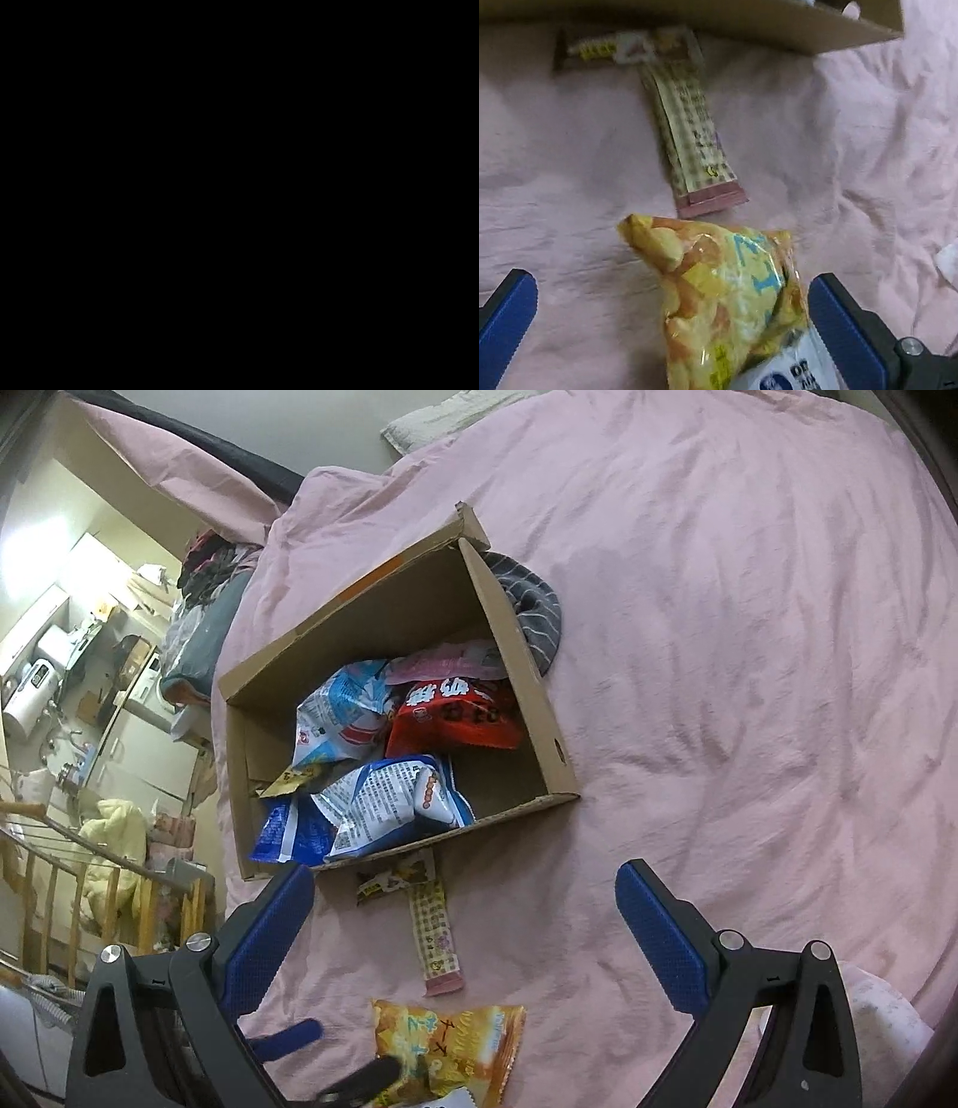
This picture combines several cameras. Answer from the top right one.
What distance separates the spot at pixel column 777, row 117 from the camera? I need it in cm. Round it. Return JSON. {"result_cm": 21}
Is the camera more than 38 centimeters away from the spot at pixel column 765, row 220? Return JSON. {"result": false}
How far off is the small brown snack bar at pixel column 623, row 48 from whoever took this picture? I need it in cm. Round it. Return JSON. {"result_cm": 17}
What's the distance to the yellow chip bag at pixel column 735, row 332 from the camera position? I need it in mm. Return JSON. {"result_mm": 127}
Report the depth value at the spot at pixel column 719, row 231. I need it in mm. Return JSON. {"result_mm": 139}
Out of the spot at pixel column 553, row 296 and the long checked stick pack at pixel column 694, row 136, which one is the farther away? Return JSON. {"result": "long checked stick pack at pixel column 694, row 136"}
